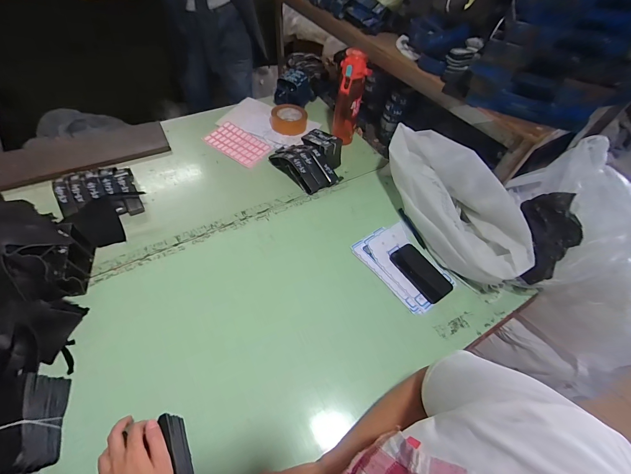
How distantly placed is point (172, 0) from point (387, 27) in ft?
2.630

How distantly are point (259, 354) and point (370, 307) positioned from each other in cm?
24.5

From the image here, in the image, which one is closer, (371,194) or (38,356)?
(38,356)

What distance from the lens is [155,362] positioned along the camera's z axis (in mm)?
552

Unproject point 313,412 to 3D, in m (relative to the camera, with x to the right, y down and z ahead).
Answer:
(-0.003, 0.314, 0.514)

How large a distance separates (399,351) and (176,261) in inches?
20.73

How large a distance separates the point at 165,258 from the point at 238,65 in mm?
985

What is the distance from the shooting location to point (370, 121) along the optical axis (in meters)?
1.073

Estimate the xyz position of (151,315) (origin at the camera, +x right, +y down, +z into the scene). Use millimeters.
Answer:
(-340, 162, 597)

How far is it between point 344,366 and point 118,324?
46.1 centimetres

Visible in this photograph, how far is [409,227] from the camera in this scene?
76.8cm

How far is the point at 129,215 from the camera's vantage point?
0.733 meters

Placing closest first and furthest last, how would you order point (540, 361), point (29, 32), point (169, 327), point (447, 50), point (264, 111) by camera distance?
point (169, 327) → point (447, 50) → point (540, 361) → point (264, 111) → point (29, 32)

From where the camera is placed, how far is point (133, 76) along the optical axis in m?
1.686

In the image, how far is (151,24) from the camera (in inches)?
61.25

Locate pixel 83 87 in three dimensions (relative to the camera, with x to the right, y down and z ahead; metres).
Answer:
(-1.345, -0.869, 1.670)

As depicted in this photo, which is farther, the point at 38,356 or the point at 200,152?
the point at 200,152

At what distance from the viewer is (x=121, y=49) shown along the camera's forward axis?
159.8 cm

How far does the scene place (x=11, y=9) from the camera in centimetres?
135.6

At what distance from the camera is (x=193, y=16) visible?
1.063m

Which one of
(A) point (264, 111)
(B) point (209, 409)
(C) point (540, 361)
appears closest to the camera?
(B) point (209, 409)

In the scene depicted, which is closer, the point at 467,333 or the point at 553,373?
the point at 467,333

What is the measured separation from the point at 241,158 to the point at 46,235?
50.3 cm
